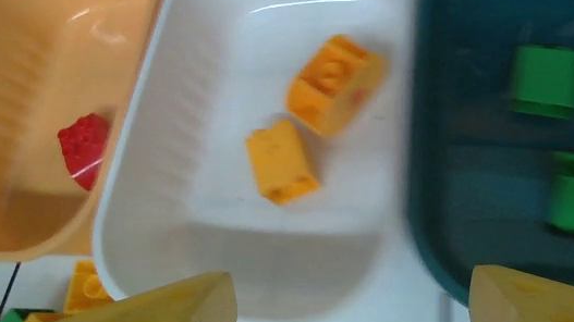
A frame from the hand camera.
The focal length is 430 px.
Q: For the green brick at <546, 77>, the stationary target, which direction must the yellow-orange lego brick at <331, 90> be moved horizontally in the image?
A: Right.
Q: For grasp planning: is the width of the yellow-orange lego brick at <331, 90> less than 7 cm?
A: Yes.
